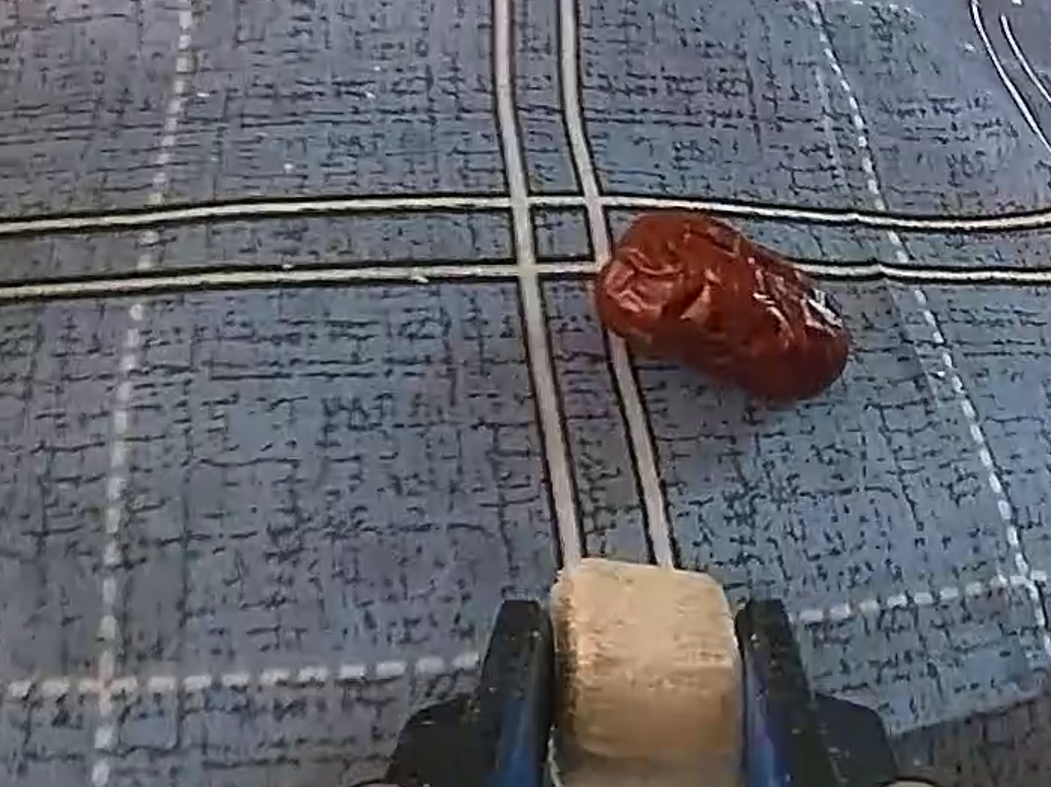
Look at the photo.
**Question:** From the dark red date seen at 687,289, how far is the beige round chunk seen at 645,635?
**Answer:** 6.1 centimeters

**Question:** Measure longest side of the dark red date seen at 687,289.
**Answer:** 4.4 centimeters

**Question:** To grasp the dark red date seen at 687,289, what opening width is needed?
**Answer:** 2.4 centimeters

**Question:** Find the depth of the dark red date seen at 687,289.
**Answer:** 15.1 centimeters

